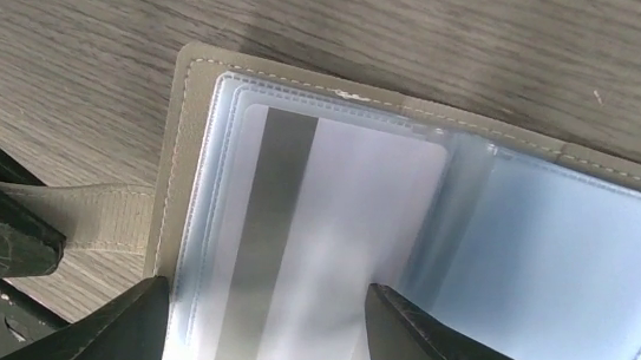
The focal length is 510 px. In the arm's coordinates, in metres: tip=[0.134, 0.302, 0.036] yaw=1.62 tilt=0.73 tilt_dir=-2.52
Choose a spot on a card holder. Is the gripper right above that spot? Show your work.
Card holder: pixel (351, 195)
Where the gripper would land: (261, 295)
Offset right in the picture ≈ 0.024 m
Offset up in the picture ≈ 0.031 m
Picture right, in the arm's axes = (cos(yaw), sin(yaw)) = (cos(1.62), sin(1.62)) = (-0.049, 0.999)
Picture up, in the arm's axes = (-sin(yaw), cos(yaw)) = (-0.999, -0.049)
Move = offset right × picture right + offset up × picture up = 0.024 × (-0.049, 0.999) + 0.031 × (-0.999, -0.049) = (-0.032, 0.022) m
Target = tip + move = (0.134, 0.302) + (-0.032, 0.022) = (0.102, 0.324) m
Distance to move = √((-0.032)² + 0.022²) = 0.039 m
Lined up (within 0.02 m)? 0.039 ≥ 0.02, so no
